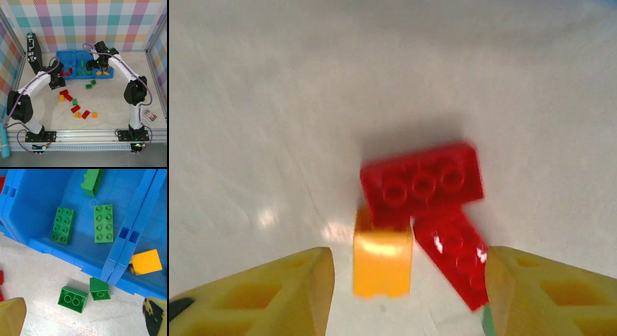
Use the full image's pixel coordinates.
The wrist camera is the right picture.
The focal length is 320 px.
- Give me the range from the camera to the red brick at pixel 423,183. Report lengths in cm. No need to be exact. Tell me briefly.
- Looks like 18 centimetres.
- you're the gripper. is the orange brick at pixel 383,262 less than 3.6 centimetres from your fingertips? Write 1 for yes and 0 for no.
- 0
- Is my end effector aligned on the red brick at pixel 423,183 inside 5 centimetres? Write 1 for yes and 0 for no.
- 1
